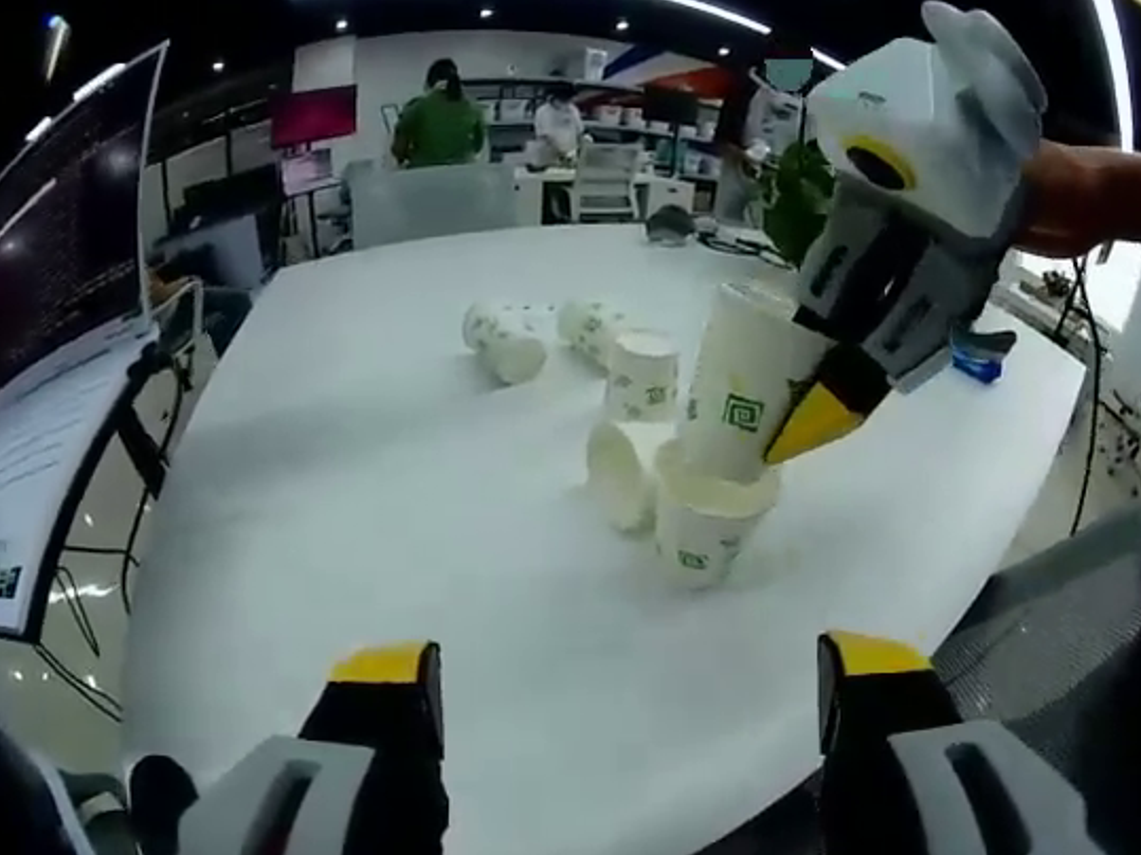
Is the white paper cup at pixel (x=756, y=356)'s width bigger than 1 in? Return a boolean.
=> true
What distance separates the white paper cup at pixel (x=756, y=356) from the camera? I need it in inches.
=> about 7.2 in
